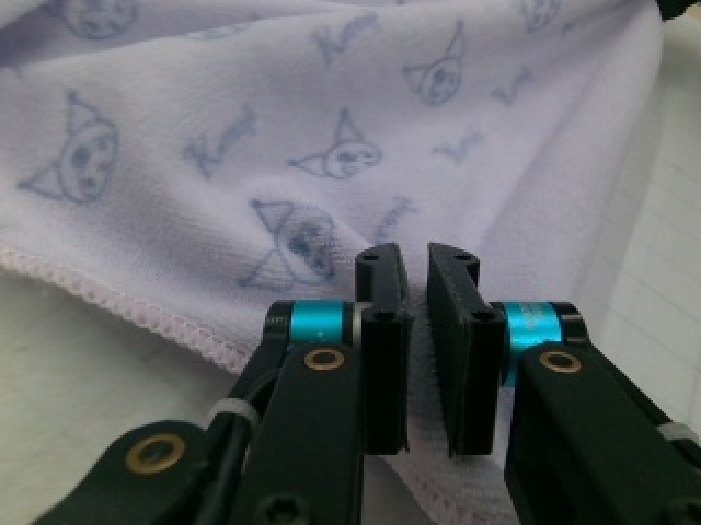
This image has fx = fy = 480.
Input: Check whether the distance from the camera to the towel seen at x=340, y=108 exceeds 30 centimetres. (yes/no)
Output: No.
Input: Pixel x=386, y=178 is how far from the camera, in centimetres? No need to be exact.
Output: It's about 14 centimetres away.
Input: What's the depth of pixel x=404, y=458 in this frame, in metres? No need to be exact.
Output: Maybe 0.09 metres.
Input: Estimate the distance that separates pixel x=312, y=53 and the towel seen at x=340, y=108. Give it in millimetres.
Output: That's roughly 18 millimetres.
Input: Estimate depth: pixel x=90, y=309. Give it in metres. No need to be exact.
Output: Roughly 0.10 metres from the viewpoint.
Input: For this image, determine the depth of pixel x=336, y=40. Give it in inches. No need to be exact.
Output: Pixel x=336, y=40 sits about 6 inches away.
